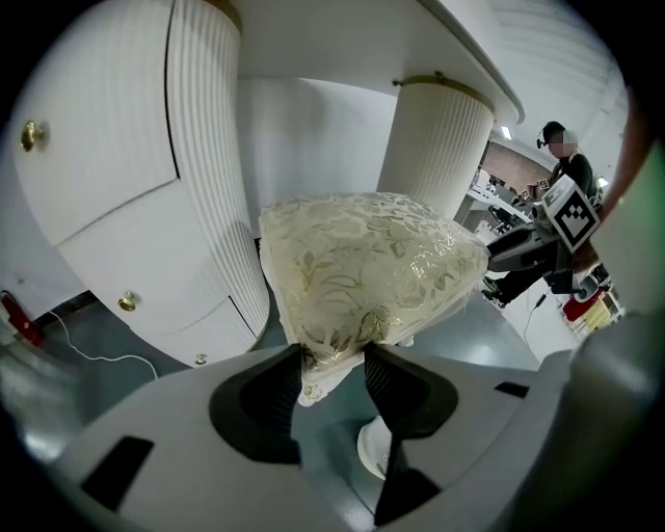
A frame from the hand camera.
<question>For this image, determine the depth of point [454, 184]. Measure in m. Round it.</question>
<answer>About 0.31 m</answer>
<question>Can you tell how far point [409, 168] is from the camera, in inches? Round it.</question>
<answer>About 13 in</answer>
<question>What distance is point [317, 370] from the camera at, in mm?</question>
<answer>About 85 mm</answer>
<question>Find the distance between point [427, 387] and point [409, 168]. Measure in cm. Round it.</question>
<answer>About 45 cm</answer>
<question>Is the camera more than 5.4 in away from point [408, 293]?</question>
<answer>Nope</answer>
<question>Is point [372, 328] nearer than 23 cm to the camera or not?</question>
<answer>Yep</answer>
